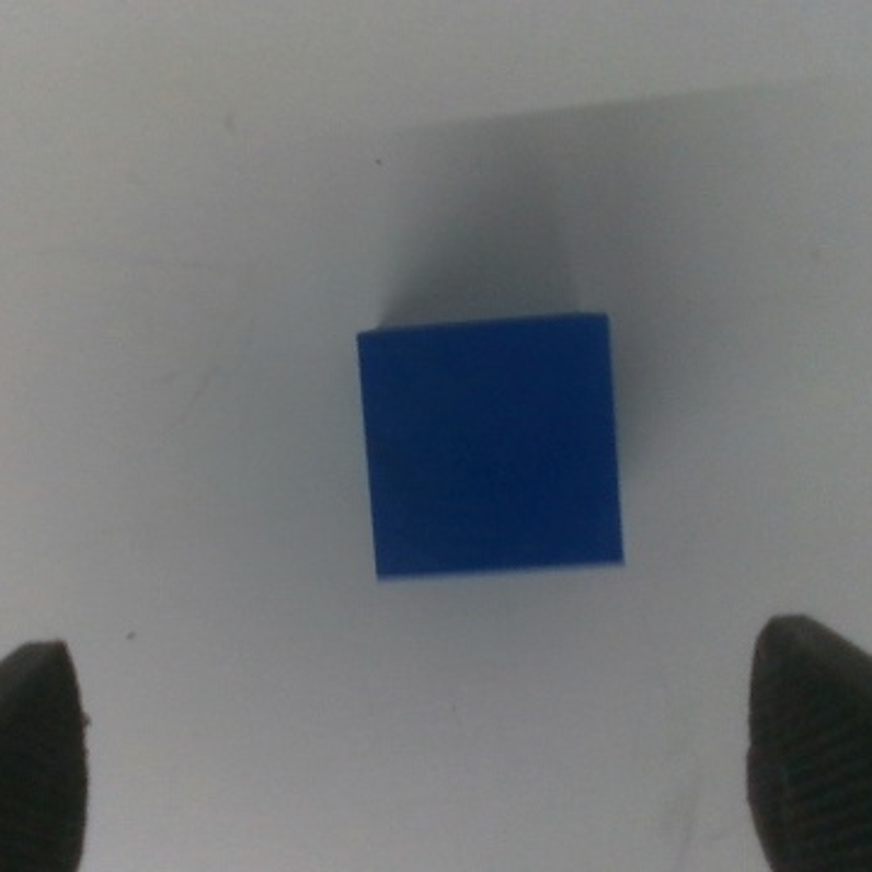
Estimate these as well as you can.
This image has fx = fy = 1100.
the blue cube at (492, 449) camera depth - 0.199 m
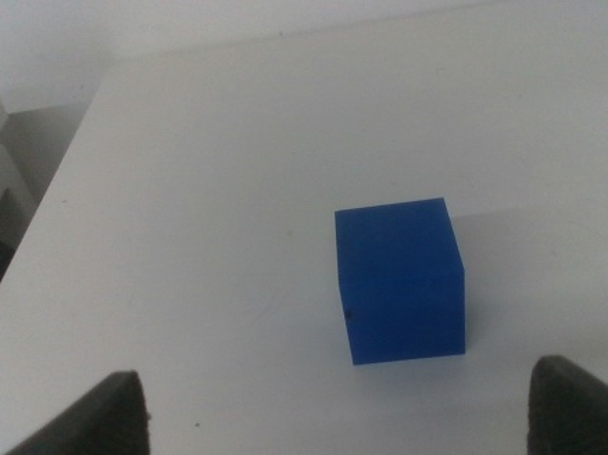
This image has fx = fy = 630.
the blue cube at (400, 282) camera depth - 0.232 m
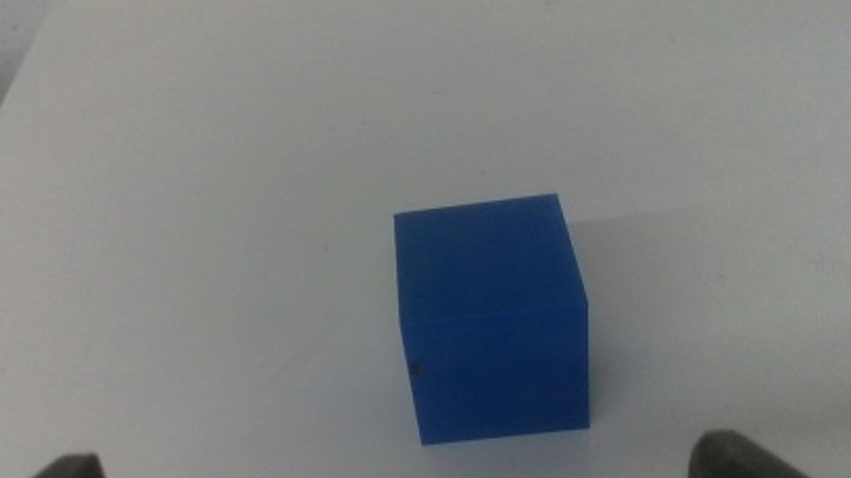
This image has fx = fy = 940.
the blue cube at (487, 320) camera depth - 0.232 m
